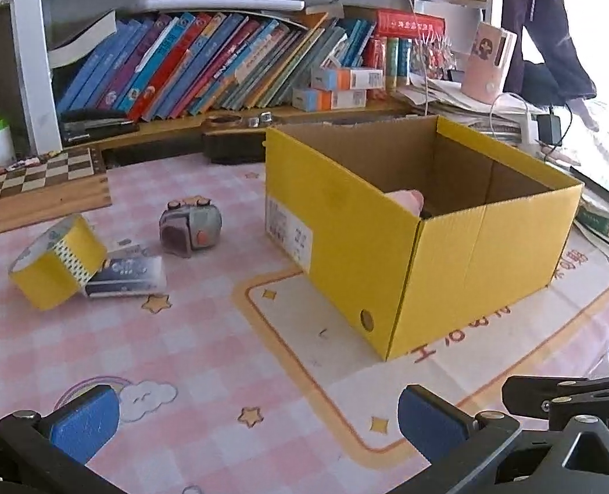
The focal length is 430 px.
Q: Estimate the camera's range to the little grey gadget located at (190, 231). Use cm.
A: 40.7 centimetres.
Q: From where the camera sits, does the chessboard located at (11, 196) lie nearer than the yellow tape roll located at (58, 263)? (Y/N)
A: N.
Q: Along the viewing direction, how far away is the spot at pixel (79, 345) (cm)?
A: 30.1 centimetres.
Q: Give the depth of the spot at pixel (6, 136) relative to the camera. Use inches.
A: 22.7 inches.
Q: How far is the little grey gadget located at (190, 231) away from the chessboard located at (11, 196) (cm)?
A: 24.5 centimetres.
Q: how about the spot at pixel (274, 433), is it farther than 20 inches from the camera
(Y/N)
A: N.
